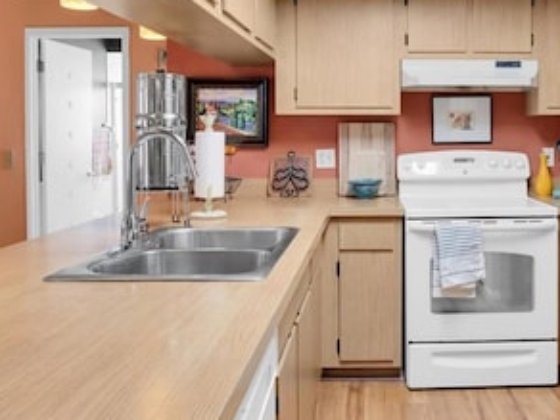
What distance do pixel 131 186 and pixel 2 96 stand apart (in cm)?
272

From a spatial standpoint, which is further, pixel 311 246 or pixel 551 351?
pixel 551 351

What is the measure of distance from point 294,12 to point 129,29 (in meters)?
1.17

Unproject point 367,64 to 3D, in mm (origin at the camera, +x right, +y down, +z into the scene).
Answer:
(486, -810, 3054)

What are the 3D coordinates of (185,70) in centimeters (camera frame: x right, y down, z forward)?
(-55, -85, 347)

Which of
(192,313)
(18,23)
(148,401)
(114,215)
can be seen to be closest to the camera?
(148,401)

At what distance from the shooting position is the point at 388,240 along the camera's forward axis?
2.86 m

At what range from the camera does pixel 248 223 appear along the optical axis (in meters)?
2.35

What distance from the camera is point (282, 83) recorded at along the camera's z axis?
10.3 feet

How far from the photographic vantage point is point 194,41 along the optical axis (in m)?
2.62

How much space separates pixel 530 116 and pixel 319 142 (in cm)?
128

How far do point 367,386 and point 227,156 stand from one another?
4.94 feet

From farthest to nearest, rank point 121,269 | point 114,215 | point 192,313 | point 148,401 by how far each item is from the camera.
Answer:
1. point 114,215
2. point 121,269
3. point 192,313
4. point 148,401

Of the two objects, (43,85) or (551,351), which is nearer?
(551,351)

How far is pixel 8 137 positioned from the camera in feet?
13.9

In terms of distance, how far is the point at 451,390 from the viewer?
9.25 feet

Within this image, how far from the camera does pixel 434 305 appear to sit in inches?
110

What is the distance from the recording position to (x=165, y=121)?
2211 mm

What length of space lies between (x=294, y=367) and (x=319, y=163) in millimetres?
1876

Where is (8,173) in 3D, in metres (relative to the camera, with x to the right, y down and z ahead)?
(-1.80, -0.28, 4.25)

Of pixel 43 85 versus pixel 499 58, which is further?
pixel 43 85

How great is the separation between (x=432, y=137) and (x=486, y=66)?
1.84 feet

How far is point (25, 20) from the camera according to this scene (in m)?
4.17
